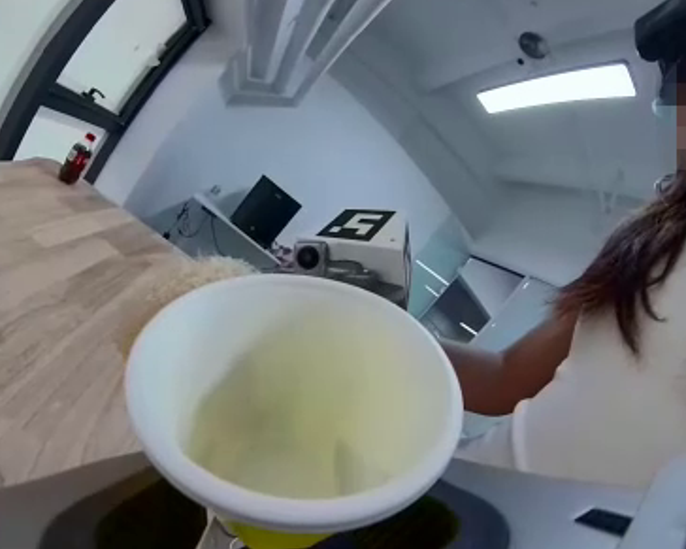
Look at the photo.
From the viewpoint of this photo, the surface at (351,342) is 82 millimeters away.
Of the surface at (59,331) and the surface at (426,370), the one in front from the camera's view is the surface at (426,370).
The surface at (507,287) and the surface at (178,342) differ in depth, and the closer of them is the surface at (178,342).
